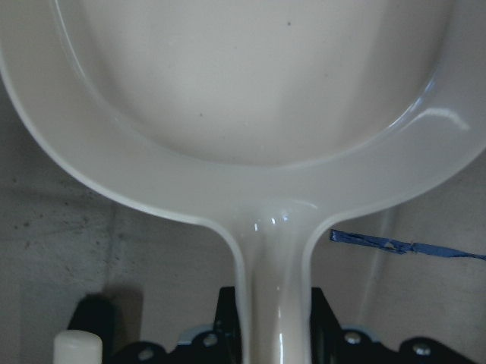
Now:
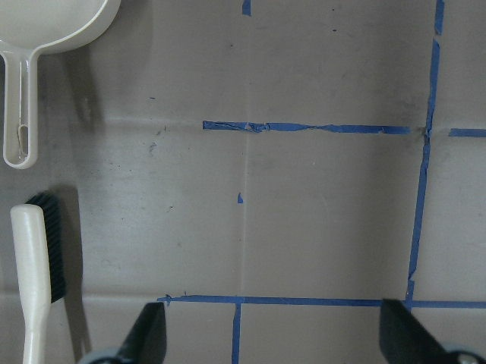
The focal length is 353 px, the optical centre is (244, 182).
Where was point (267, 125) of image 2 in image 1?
[415, 246]
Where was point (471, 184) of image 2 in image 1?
out of view
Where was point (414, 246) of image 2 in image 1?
out of view
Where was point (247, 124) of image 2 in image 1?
[389, 242]
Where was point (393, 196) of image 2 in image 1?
out of view
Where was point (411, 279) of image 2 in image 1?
out of view
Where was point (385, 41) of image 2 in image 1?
out of view
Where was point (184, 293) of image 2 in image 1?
out of view
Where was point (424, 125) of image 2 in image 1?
out of view
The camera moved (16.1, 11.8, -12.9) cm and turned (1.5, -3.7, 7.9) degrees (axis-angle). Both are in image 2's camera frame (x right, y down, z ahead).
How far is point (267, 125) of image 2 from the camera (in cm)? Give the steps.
In image 1: (415, 246)
Lens distortion: small
Corrected for the turn = (415, 246) rotated by (-1.5, 3.7, -7.9) degrees = (453, 231)
Parallax in x = 453 - 267 = 186 px
Pixels from centre = 453 - 244 = 209 px
Depth = (focal length * move right - pixels from centre * move ahead) / parallax = (353 * 16.1 - 209 * (-12.9)) / 186 = (5683.3 - (-2696.1)) / 186 = 8379.4 / 186 = 45.1 cm
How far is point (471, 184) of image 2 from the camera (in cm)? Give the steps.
In image 1: out of view, so can't triangulate
Depth: about 46.3 cm
